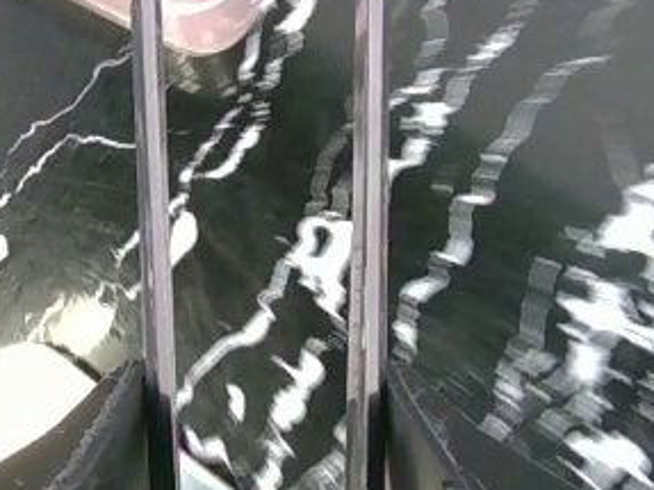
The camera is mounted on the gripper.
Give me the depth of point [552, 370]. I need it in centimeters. Depth: 33.5 cm.
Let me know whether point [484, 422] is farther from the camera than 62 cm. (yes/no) no
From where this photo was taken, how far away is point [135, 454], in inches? I'd estimate 4.9 in.
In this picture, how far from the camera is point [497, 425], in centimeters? Close to 33.2 cm.
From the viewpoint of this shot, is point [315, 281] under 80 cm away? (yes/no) yes
